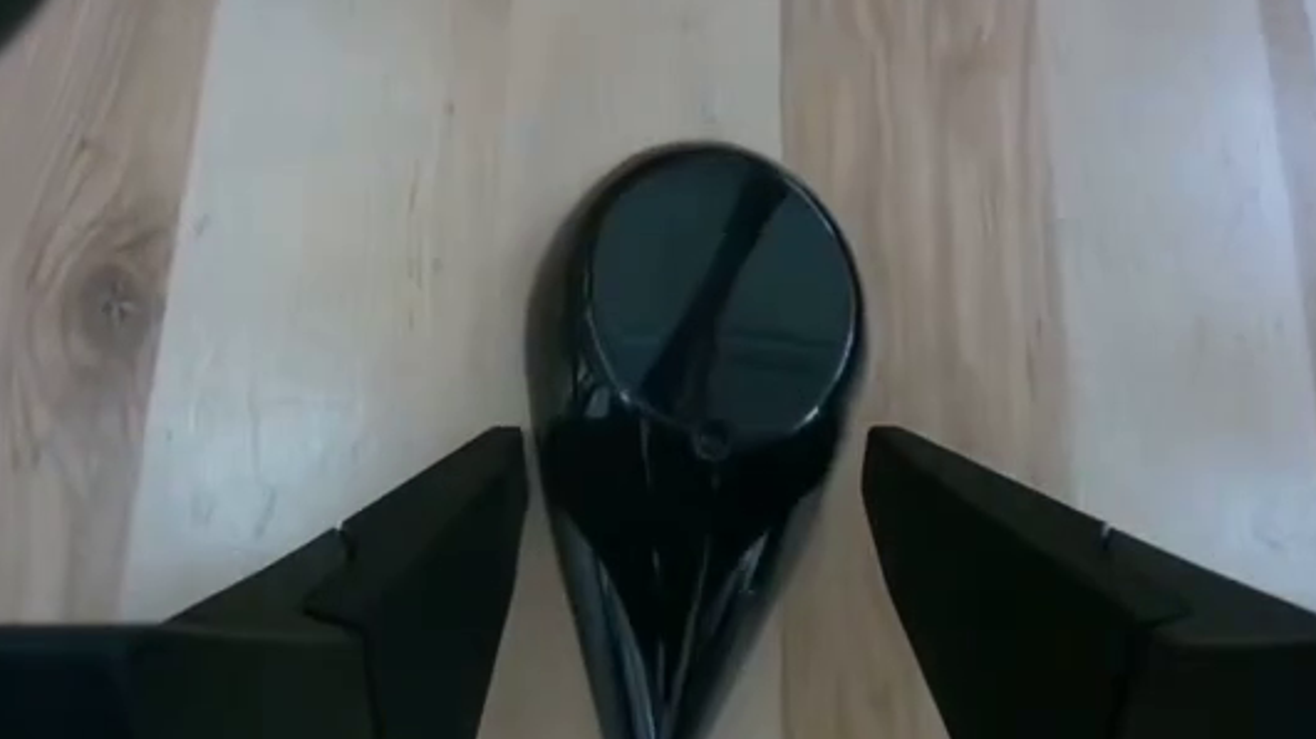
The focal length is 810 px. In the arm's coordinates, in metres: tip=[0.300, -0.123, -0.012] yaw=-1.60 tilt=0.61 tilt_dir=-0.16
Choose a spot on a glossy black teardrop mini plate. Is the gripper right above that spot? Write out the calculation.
Glossy black teardrop mini plate: pixel (722, 301)
Where the gripper would land: (699, 470)
Error right in the picture ~ 0.002 m
Error up in the picture ~ 0.021 m
Picture right, in the arm's axes = (cos(yaw), sin(yaw)) = (cos(-1.60), sin(-1.60)) = (-0.029, -1.000)
Picture up, in the arm's axes = (-sin(yaw), cos(yaw)) = (1.000, -0.029)
Move = error right * picture right + error up * picture up = 0.002 * (-0.029, -1.000) + 0.021 * (1.000, -0.029) = (0.021, -0.003) m
New position = tip + move = (0.300, -0.123) + (0.021, -0.003) = (0.321, -0.126) m
Distance to move = sqrt(0.021**2 + (-0.003)**2) = 0.021 m
Lined up (within 0.02 m)? 0.021 >= 0.02, so no
